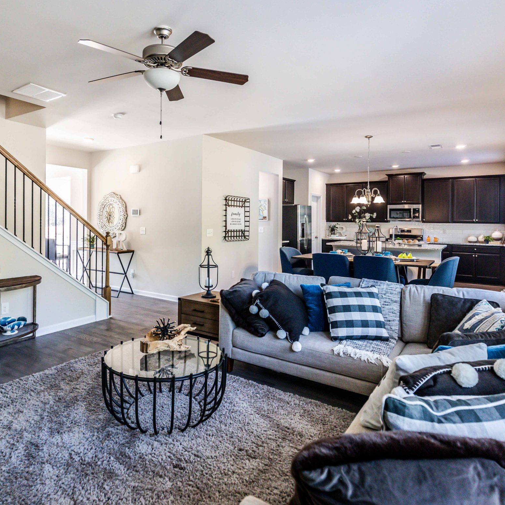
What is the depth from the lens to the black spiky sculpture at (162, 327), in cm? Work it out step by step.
Opposite edges: (151, 331), (176, 331)
Actual size across the line of sight: about 17.5 cm
Size in the image = 176 - 151 = 25 px
Focal length: about 390 px
Depth = focal length * actual size / size in the image = 390 * 17.5 / 25 = 273.0 cm
